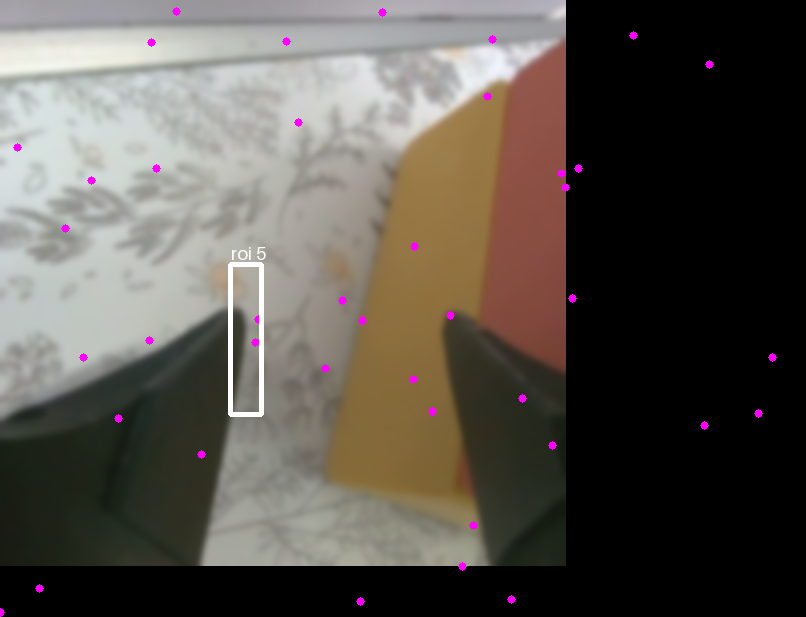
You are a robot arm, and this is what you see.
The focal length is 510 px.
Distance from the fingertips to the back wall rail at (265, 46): nineteen centimetres.
